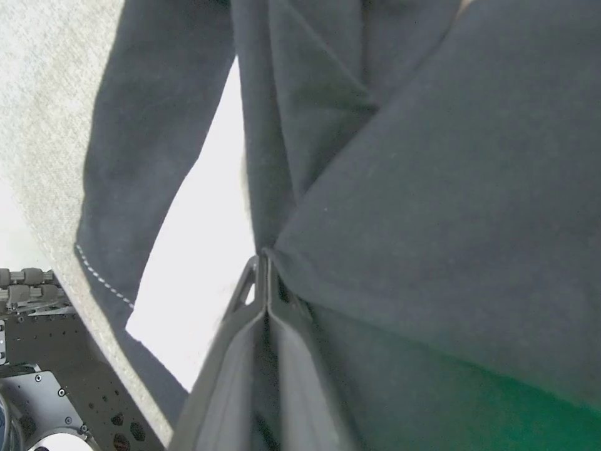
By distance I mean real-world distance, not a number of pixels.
Q1. Please determine how far apart pixel (174, 301) and pixel (163, 173) are. No need to be exact.
A1. about 6 cm

Q2. Is pixel (162, 208) less than 6 cm away from where the picture was taken? (yes/no)
A2. no

Q3. Say the depth of pixel (187, 52). No need to be exact.
A3. about 13 cm

Q4. What's the camera depth reading for pixel (151, 134)? No need to be exact.
A4. about 13 cm

Q5. Pixel (133, 283) to pixel (162, 122), how far? No need to be exact.
A5. about 7 cm

Q6. Judging from the image, how far is pixel (187, 52) from pixel (151, 134)? No need to be exact.
A6. about 4 cm

